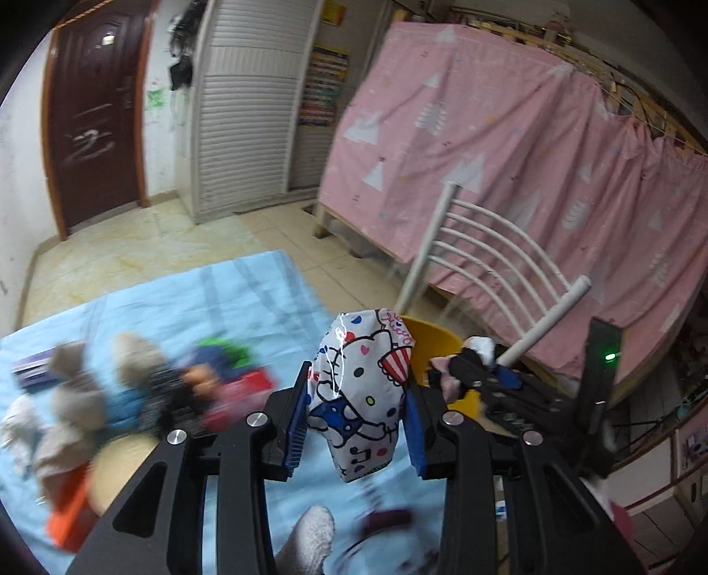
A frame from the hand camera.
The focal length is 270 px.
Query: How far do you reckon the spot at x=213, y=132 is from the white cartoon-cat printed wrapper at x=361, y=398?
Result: 1832 millimeters
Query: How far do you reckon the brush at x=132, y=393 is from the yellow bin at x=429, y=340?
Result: 465 millimeters
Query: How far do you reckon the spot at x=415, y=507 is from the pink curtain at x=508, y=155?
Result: 1215 millimeters
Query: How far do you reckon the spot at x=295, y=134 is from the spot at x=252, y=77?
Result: 614 millimeters
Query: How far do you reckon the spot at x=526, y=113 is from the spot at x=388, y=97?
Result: 710 millimeters
